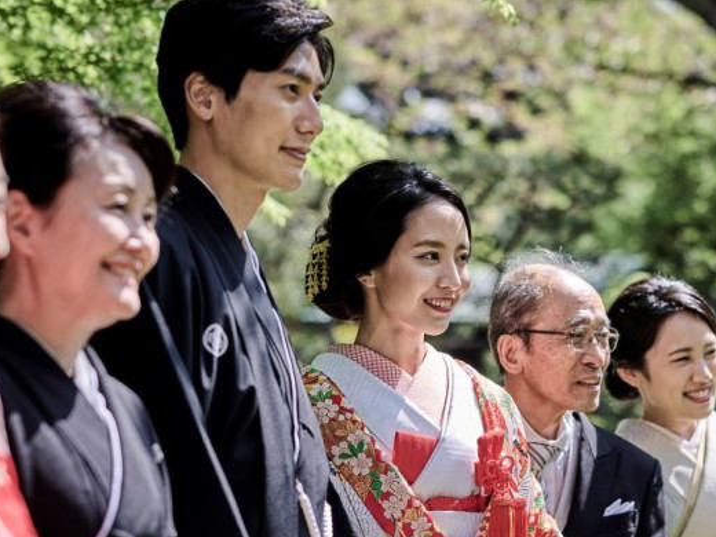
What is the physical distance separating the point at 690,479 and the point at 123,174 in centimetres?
291

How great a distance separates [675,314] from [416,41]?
12.4m

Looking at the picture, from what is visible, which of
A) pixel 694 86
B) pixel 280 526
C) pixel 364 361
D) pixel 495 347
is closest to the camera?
pixel 280 526

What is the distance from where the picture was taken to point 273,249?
49.1 ft

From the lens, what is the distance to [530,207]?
15.2 meters

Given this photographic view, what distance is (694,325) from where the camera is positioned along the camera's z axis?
4.79m

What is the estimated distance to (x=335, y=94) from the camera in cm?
1529

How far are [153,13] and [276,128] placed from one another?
2211 millimetres

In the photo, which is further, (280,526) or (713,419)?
(713,419)

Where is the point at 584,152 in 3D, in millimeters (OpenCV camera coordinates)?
(2802, -1441, 16403)

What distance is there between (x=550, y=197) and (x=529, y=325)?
1148 cm

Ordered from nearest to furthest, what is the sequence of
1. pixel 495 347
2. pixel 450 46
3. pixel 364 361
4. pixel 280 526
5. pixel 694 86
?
pixel 280 526
pixel 364 361
pixel 495 347
pixel 694 86
pixel 450 46

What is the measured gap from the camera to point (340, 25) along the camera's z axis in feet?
55.3

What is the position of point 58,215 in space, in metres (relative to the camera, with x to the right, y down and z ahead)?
(-0.55, -0.10, 2.40)

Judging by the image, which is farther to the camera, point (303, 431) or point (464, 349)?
point (464, 349)

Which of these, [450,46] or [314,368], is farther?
[450,46]

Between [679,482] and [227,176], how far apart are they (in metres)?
2.29

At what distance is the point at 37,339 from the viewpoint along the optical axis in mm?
2370

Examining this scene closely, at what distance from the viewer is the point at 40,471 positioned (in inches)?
87.6

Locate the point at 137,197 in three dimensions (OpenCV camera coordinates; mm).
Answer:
(-419, -135, 2470)

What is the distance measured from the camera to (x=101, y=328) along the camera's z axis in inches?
106

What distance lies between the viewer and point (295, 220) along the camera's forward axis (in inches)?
591

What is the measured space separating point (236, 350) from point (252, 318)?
0.48 ft
